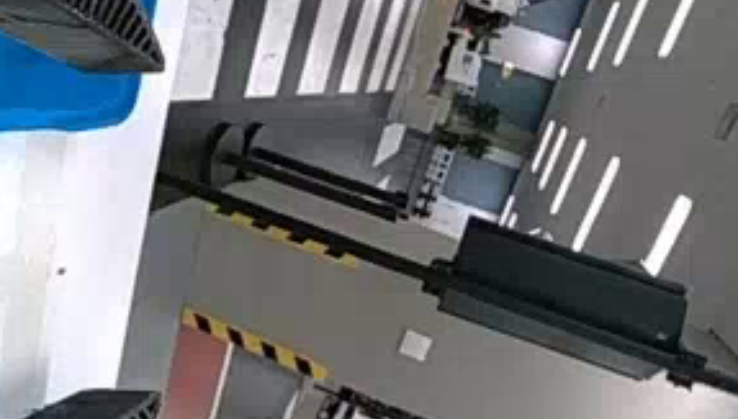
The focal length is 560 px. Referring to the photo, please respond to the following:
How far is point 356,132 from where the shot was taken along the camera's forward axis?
5.300 m

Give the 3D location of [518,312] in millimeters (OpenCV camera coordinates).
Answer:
(448, 310, 1665)

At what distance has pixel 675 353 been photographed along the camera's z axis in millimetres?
1610

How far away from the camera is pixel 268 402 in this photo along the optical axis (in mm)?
5465

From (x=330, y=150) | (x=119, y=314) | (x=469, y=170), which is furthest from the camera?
(x=469, y=170)

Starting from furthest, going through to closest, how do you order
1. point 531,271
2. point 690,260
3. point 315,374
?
point 690,260, point 315,374, point 531,271

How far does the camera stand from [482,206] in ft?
39.857

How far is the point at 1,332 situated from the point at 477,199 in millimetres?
11972

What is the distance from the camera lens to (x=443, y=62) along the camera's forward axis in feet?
29.416

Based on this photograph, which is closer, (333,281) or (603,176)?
(333,281)

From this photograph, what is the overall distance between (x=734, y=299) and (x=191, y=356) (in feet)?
9.725

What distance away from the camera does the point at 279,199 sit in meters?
2.805

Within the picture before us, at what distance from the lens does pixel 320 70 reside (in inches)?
140.58

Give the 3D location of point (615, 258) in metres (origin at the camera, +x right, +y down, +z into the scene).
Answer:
(2.244, 0.447, 5.046)

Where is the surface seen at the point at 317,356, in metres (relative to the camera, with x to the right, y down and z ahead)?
(-0.247, 0.705, 2.646)

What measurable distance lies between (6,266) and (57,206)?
0.069 meters

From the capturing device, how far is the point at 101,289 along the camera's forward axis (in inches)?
24.99

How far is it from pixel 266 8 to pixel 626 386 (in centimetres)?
229.7

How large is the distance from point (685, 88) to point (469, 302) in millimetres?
4298

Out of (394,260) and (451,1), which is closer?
(394,260)

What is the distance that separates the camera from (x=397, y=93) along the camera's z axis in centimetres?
668.7

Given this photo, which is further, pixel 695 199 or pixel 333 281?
pixel 695 199

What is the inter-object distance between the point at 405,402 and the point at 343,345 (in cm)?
39.8
